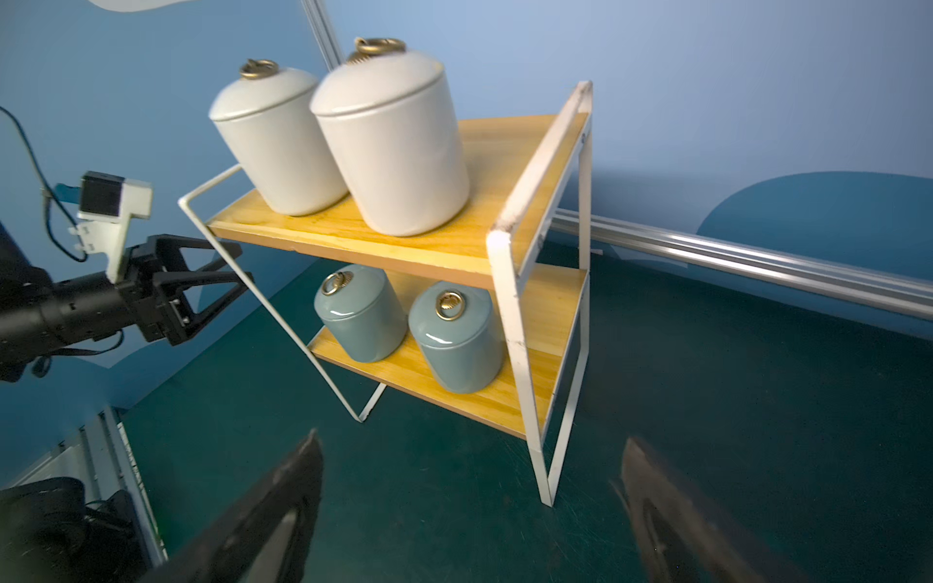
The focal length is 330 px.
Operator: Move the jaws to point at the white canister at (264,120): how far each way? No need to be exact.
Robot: The end effector points straight at the white canister at (264,120) after shifting 0.13m left and 0.08m up.
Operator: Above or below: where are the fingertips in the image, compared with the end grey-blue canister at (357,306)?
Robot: The fingertips appear below the end grey-blue canister at (357,306) in the image.
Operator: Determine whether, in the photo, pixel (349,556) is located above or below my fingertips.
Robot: Pixel (349,556) appears below the fingertips in the photo.
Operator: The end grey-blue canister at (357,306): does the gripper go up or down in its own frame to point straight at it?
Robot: In the gripper's own frame, the vertical direction toward the end grey-blue canister at (357,306) is down.
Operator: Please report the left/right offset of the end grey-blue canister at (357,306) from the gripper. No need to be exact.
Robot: Centering the tool tip on the end grey-blue canister at (357,306) calls for a sideways translation of 0.11m left.
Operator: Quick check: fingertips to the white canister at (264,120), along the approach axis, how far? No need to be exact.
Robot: Looking down the gripper's axis, the fingertips are behind the white canister at (264,120) by 0.16m.
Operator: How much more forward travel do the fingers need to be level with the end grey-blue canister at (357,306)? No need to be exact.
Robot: To be level with the end grey-blue canister at (357,306), the gripper must still advance 0.21m.
